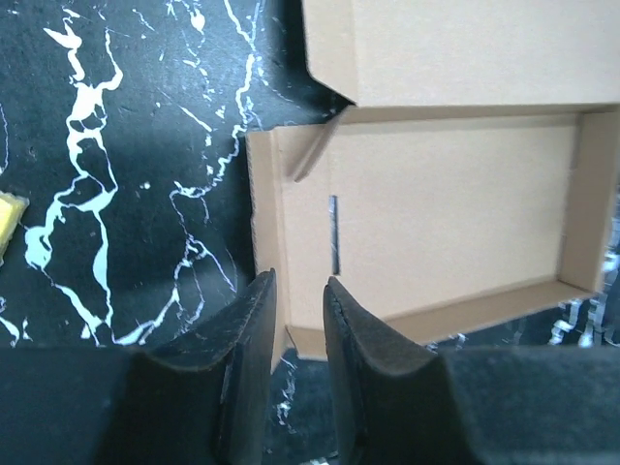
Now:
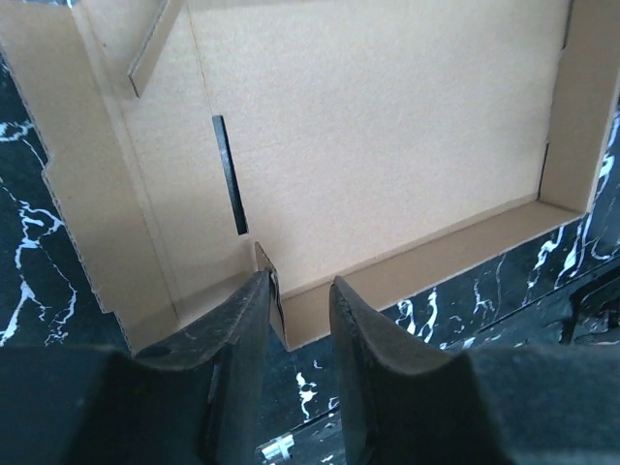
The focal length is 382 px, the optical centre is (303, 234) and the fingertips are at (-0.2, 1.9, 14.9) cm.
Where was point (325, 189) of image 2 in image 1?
[394, 250]
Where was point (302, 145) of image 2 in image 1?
[382, 219]
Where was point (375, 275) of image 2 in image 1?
[421, 320]
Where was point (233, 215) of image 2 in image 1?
[332, 261]
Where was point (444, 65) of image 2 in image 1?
[482, 173]
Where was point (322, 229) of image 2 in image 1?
[388, 279]
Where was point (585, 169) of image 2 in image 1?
[593, 254]
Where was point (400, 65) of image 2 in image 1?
[452, 172]
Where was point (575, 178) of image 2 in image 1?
[586, 262]
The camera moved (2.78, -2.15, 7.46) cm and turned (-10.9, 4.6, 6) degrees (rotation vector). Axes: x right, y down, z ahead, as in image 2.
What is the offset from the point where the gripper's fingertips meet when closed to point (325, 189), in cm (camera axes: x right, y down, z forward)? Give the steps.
Same point in image 1: (394, 250)
Lens distortion: small
Without the rotation = (394, 250) rotated by (10.9, -4.6, -6) degrees = (360, 169)
Disparity in x = 360 - 325 = 35 px
Pixels from centre = 360 - 303 = 57 px
Depth = (focal length × move right - pixels from centre × move ahead) / disparity = (382 × 2.78 - 57 × 7.46) / 35 = (1061.96 - 425.22) / 35 = 636.74 / 35 = 18.2 cm
Right of the camera = (x - centre x) × depth / focal length = (325 - 303) × 18.2 / 382 = 1.0 cm
Down from the camera = (y - centre y) × depth / focal length = (189 - 234) × 18.2 / 382 = -2.1 cm
Offset = (right, down, depth) - fingertips = (1.0, -2.1, 18.2) - (-0.2, 1.9, 14.9) = (1.2, -4.0, 3.3) cm
Between the fingers? no
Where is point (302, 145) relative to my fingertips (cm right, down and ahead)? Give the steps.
Same point in image 1: (382, 219)
Lens distortion: small
Without the rotation = (382, 219) rotated by (10.9, -4.6, -6) degrees = (346, 139)
Disparity in x = 346 - 302 = 44 px
Pixels from centre = 346 - 303 = 43 px
Depth = (focal length × move right - pixels from centre × move ahead) / disparity = (382 × 2.78 - 43 × 7.46) / 44 = (1061.96 - 320.78) / 44 = 741.18 / 44 = 16.8 cm
Right of the camera = (x - centre x) × depth / focal length = (302 - 303) × 16.8 / 382 = 0.0 cm
Down from the camera = (y - centre y) × depth / focal length = (145 - 234) × 16.8 / 382 = -3.9 cm
Offset = (right, down, depth) - fingertips = (0.0, -3.9, 16.8) - (-0.2, 1.9, 14.9) = (0.2, -5.8, 1.9) cm
Between the fingers? no
